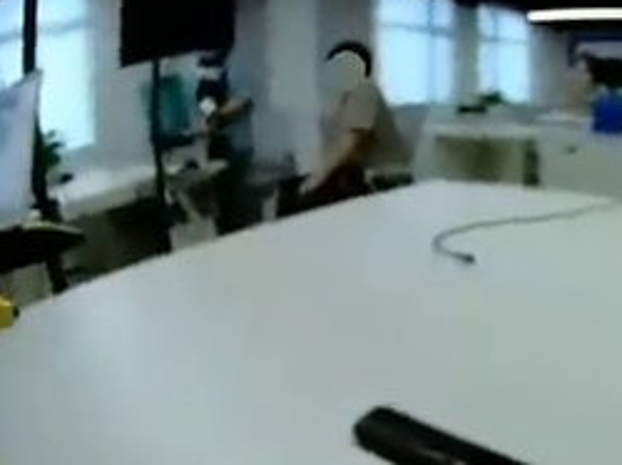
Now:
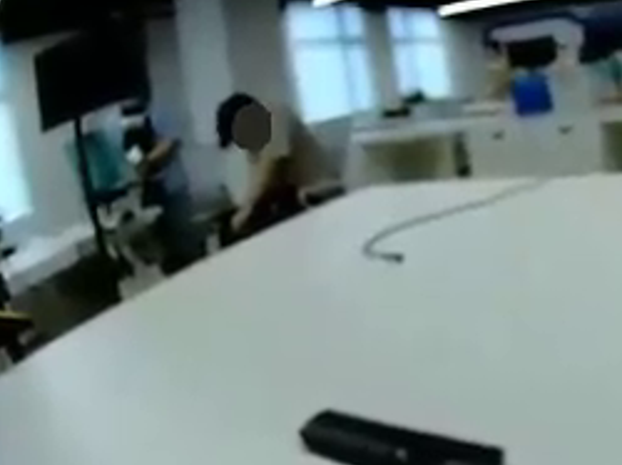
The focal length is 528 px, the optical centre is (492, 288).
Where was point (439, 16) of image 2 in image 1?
[528, 20]
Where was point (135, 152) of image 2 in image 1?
[208, 104]
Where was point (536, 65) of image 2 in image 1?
[618, 85]
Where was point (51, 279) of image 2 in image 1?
[105, 213]
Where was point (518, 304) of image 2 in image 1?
[587, 329]
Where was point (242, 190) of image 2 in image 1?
[312, 159]
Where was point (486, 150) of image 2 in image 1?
[558, 162]
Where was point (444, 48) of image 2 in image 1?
[529, 53]
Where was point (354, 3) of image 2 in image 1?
out of view
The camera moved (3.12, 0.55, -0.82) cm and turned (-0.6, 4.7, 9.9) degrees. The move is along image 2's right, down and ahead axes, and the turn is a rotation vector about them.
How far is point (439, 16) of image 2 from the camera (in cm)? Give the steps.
Same point in image 1: (528, 20)
Lens distortion: too large to triangulate
Depth ~ 462.7 cm
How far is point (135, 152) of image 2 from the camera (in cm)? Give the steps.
Same point in image 1: (208, 104)
Lens distortion: too large to triangulate
Depth ~ 192.4 cm
